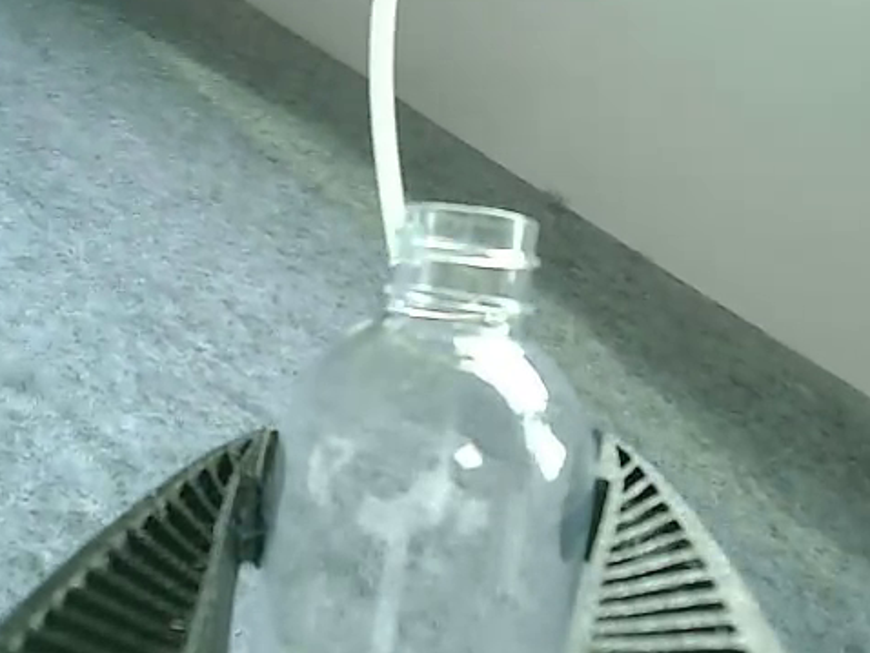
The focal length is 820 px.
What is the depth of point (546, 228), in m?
0.48
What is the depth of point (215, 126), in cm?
46.7
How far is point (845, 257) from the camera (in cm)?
42.0
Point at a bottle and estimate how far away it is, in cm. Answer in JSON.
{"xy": [432, 501], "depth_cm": 9.9}
